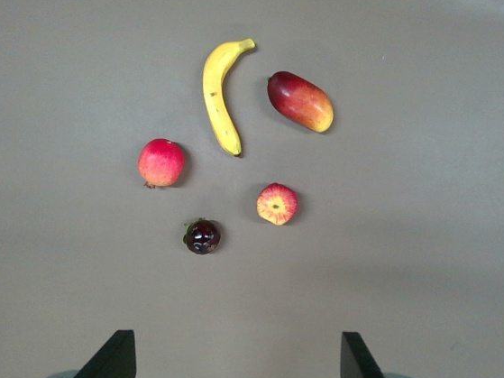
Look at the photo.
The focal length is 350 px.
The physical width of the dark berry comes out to six centimetres.
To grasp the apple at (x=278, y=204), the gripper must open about seven centimetres.
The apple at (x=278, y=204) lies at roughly fifty-six centimetres from the camera.
